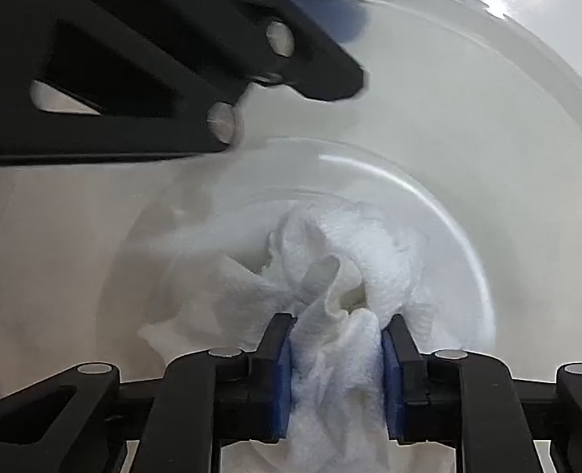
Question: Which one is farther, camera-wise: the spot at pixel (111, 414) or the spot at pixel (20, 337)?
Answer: spot at pixel (20, 337)

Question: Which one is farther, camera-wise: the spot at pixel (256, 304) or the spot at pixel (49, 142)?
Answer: spot at pixel (256, 304)

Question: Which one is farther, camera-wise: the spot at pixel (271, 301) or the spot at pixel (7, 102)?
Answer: spot at pixel (271, 301)

